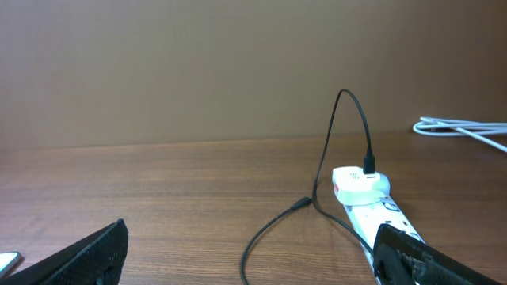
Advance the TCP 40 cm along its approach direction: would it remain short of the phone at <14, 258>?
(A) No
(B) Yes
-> A
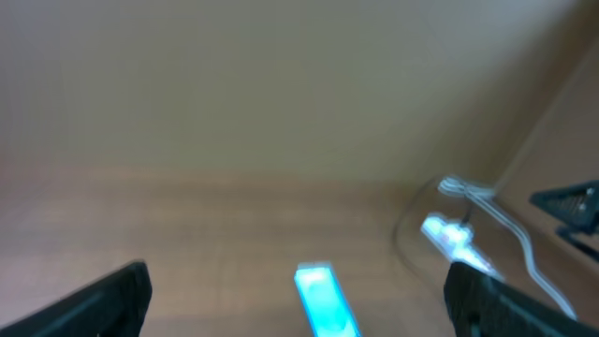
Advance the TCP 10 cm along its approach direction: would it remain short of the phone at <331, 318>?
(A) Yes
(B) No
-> A
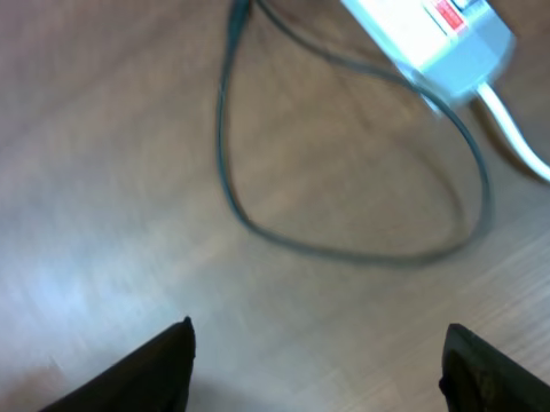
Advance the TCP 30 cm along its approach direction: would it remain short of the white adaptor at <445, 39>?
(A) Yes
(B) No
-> B
